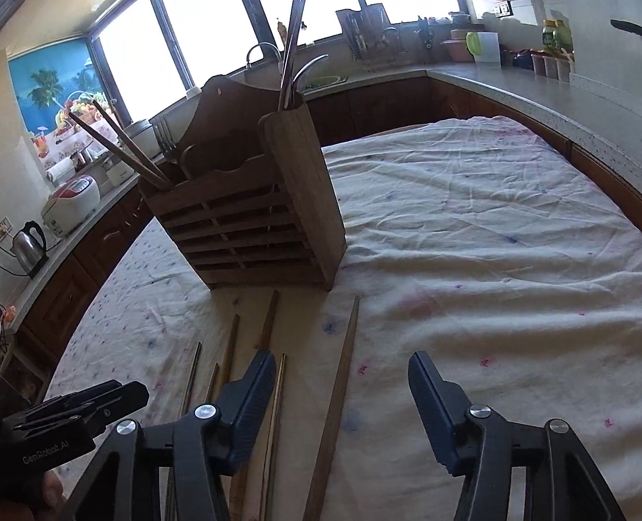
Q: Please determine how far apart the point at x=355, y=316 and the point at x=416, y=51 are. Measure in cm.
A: 158.3
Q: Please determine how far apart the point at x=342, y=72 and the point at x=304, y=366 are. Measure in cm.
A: 169.6
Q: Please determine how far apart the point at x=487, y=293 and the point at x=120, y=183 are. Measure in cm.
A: 176.0
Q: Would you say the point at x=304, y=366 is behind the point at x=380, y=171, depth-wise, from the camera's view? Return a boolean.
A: false
